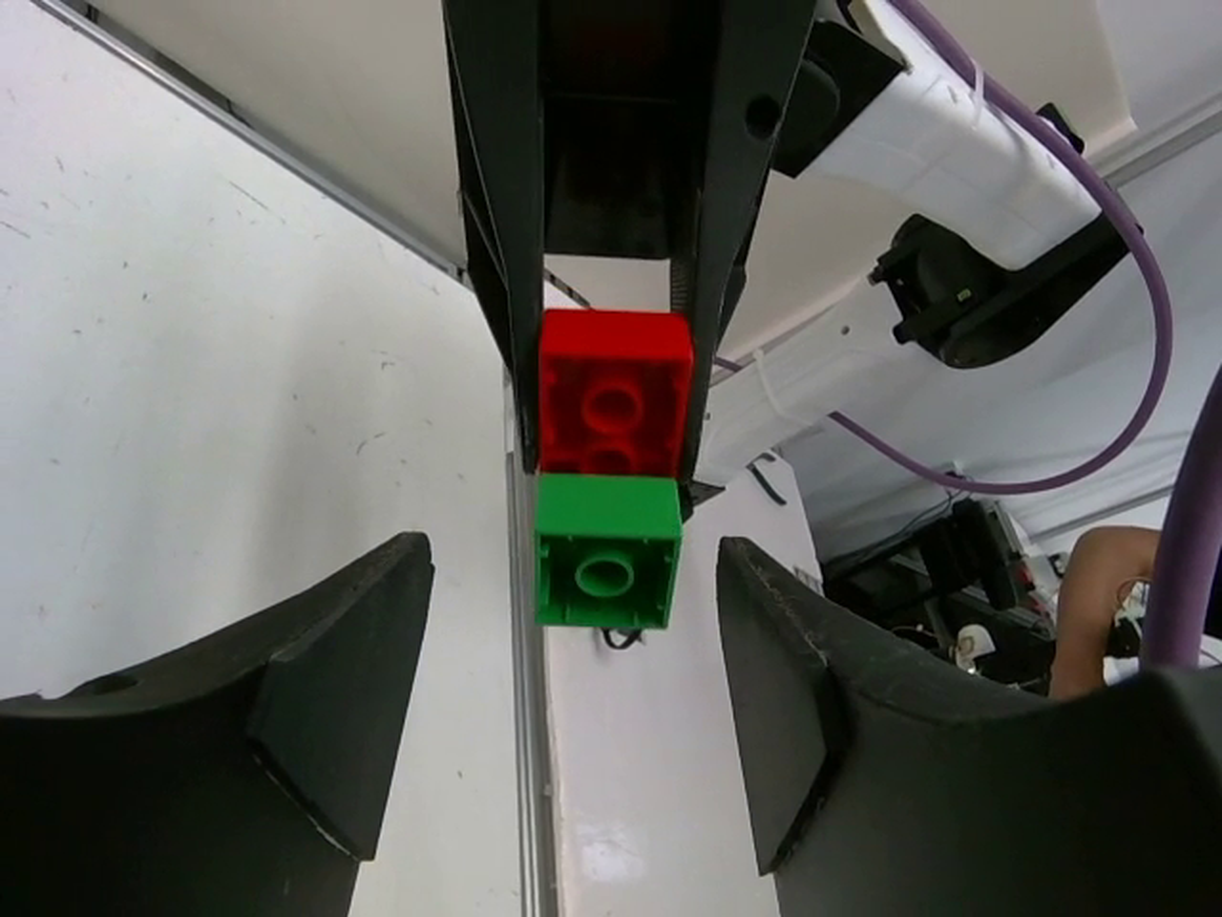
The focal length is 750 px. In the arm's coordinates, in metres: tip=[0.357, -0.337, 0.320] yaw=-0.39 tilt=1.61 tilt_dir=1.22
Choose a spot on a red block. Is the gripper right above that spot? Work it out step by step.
Red block: pixel (613, 367)
Going straight down, the gripper lands at: (35, 851)
Gap right in the picture ≈ -0.009 m (measured parallel to the ground, though from here the point appears right of the landing spot)
Gap up in the picture ≈ 0.032 m
Picture right, in the arm's axes = (cos(yaw), sin(yaw)) = (cos(-0.39), sin(-0.39)) = (0.925, -0.380)
Picture up, in the arm's axes = (-sin(yaw), cos(yaw)) = (0.380, 0.925)
Move = gap right × picture right + gap up × picture up = -0.009 × (0.925, -0.380) + 0.032 × (0.380, 0.925) = (0.004, 0.033) m
Goal = tip + move = (0.357, -0.337) + (0.004, 0.033) = (0.361, -0.304) m
Length of the move = √(0.004² + 0.033²) = 0.033 m
Lined up (within 0.02 m)? 0.033 ≥ 0.02, so no
